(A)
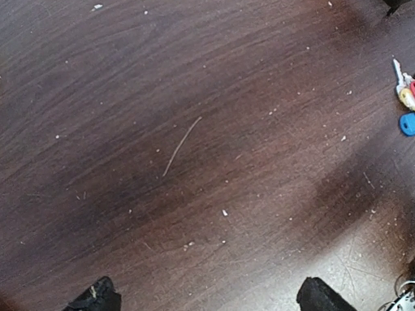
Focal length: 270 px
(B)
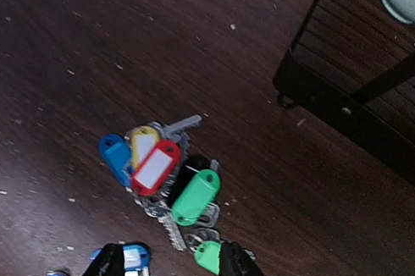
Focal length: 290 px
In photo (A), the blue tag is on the right.
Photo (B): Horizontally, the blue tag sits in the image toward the left.
